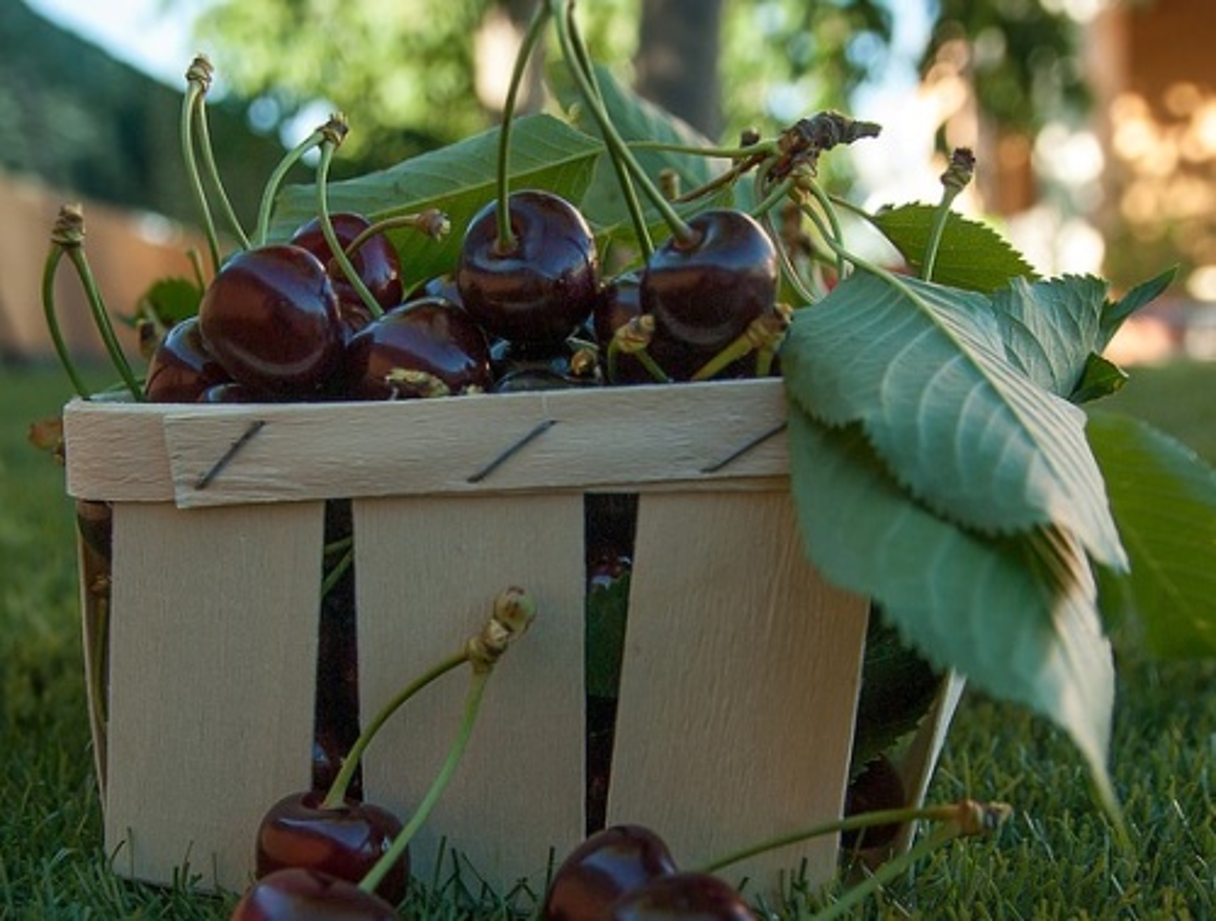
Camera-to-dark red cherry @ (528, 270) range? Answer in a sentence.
From where the picture was taken, the dark red cherry @ (528, 270) is about 407 millimeters away.
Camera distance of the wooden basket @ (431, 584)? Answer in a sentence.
The camera depth at the wooden basket @ (431, 584) is 401 millimeters.
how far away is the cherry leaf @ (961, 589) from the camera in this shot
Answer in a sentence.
In this image, the depth of the cherry leaf @ (961, 589) is roughly 358 millimeters.
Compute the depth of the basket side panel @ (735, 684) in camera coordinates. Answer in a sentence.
Looking through the camera, the basket side panel @ (735, 684) is about 396 millimeters away.
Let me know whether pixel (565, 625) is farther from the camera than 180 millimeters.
yes
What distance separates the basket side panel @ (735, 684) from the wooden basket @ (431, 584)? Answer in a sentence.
Taking depth into account, the basket side panel @ (735, 684) and the wooden basket @ (431, 584) are 55 millimeters apart.
